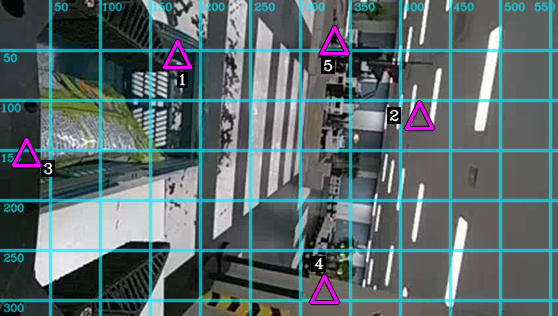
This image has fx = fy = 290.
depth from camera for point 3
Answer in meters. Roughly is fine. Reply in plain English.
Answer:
From the lens, point 3 is about 0.1 metres away.
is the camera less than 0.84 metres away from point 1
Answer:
Yep
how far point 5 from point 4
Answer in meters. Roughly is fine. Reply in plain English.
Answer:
Point 5 and point 4 sit about 6.5 metres from each other.
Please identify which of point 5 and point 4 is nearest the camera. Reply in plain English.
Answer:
From the camera's viewpoint, the closer of point 5 and point 4 is point 4.
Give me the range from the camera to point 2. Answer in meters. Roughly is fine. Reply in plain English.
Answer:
Looking through the camera, point 2 is about 7.1 metres away.
